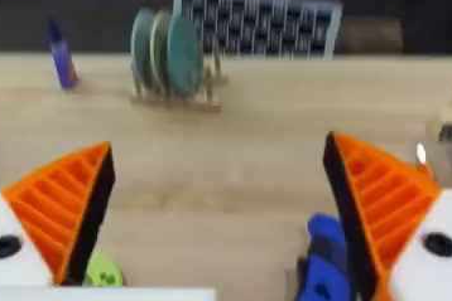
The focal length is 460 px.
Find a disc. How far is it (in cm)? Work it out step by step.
Position in the image: (184, 62)
Edges: (184, 18), (184, 96)
Apparent size = 96 - 18 = 78 px
Physical size ≈ 10.5 cm
Depth = focal length × physical size / apparent size = 460 × 10.5 / 78 = 61.9 cm
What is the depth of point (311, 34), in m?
1.62
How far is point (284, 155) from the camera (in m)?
0.57
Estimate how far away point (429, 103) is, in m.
0.64
